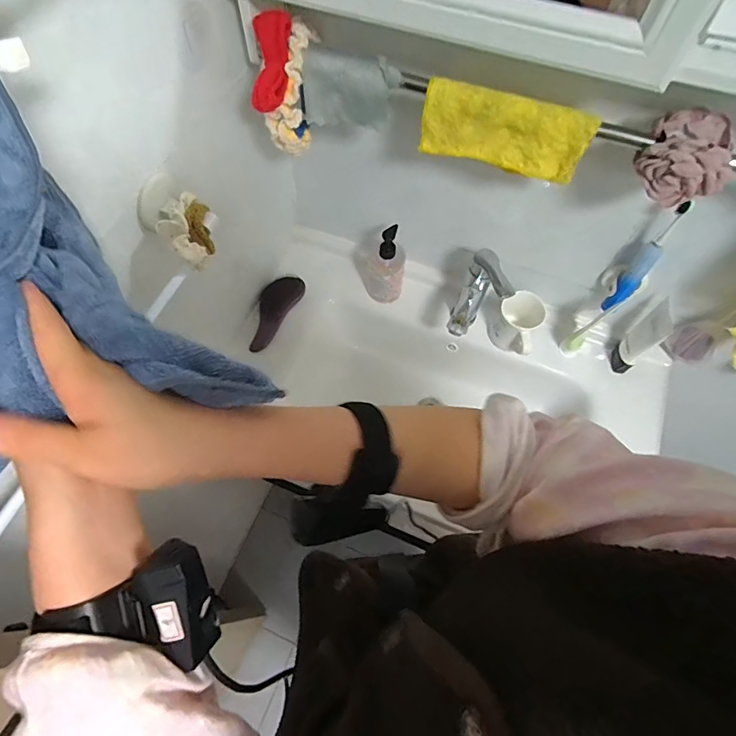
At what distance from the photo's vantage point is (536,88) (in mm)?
638

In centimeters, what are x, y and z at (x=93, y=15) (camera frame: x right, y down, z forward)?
(-24.8, -31.9, 40.8)

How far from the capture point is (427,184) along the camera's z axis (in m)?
0.820

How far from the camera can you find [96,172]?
18.79 inches

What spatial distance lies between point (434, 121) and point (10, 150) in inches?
18.35

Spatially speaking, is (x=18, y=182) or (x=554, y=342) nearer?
(x=18, y=182)

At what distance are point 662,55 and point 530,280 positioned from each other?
0.491 meters

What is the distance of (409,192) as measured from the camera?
0.849m

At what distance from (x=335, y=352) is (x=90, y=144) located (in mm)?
608

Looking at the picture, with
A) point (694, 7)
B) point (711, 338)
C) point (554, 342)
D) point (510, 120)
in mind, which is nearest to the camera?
point (694, 7)

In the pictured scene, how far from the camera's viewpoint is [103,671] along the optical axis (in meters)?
0.239

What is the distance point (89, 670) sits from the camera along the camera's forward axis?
23.6 centimetres

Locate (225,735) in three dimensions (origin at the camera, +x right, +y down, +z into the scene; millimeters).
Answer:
(-84, 217, 274)

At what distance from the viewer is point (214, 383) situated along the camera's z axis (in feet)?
0.877

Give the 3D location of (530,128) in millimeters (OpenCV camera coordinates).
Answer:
(192, -283, 543)

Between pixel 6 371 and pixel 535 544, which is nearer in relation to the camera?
pixel 6 371

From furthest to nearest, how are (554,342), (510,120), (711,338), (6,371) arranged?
1. (554,342)
2. (711,338)
3. (510,120)
4. (6,371)

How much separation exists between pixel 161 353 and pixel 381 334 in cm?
74.2

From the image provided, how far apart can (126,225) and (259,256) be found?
0.392 m

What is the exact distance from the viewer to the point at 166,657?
0.264 metres

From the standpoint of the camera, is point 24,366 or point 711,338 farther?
point 711,338

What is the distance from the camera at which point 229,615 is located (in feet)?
4.234

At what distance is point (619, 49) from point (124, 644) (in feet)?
1.993
